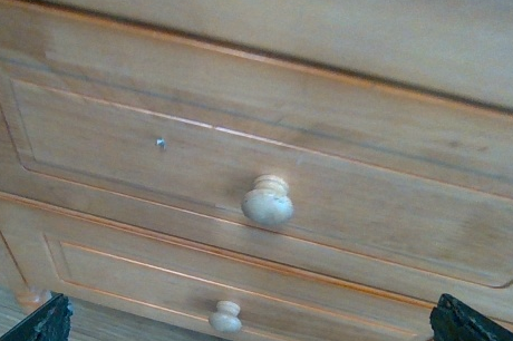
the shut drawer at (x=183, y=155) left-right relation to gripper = left
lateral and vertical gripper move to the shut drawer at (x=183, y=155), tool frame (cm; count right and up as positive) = -2.0, -2.0
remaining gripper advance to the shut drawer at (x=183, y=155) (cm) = 13.0
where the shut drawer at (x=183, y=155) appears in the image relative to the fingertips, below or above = above
